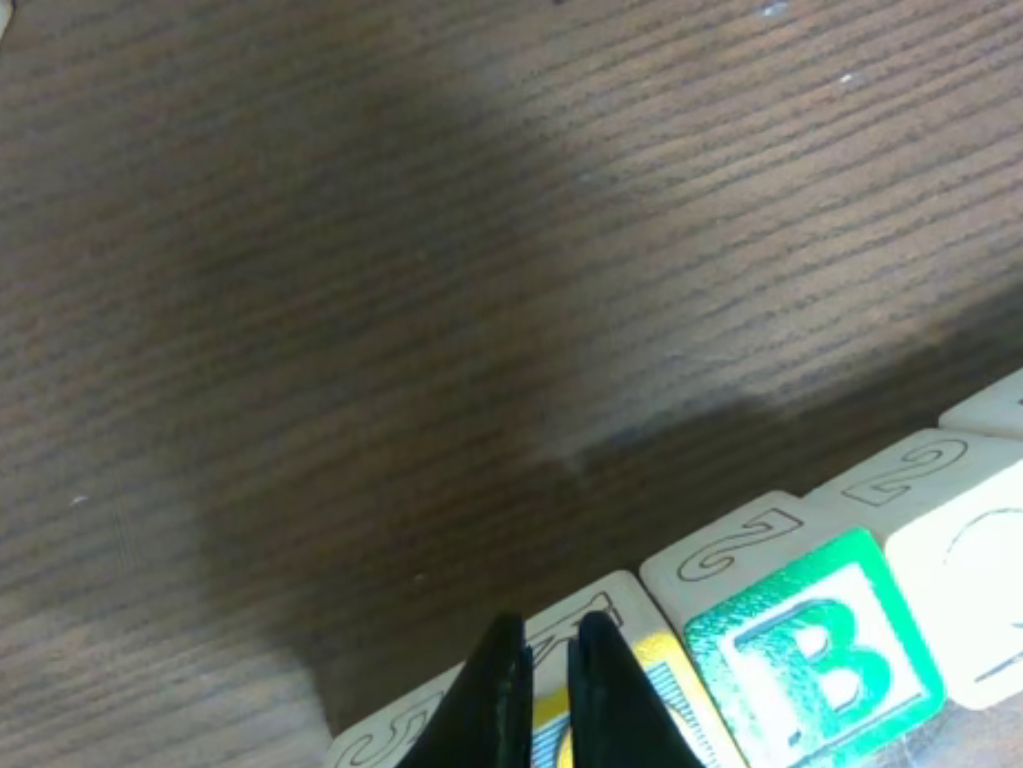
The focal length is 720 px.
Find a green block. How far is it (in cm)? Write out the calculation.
Location: (813, 662)
Endpoints: (725, 716), (910, 615)
Apparent span = √((910 - 725)² + (716 - 615)²) = 211 px
True span ≈ 3.0 cm
Distance from the camera = focal length · true span / apparent span = 720 · 3.0 / 211 = 10.2 cm
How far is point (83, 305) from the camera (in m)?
0.117
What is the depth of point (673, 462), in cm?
12.7
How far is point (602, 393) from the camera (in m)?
0.125
